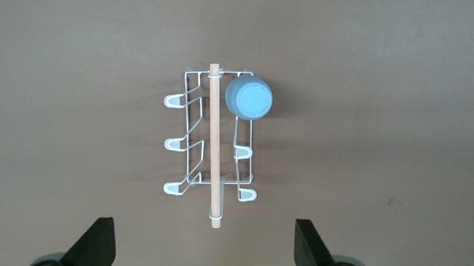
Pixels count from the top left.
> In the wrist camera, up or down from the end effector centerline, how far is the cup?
Up: 71 millimetres
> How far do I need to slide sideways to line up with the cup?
Right: 45 millimetres
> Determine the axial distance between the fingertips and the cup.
About 291 millimetres
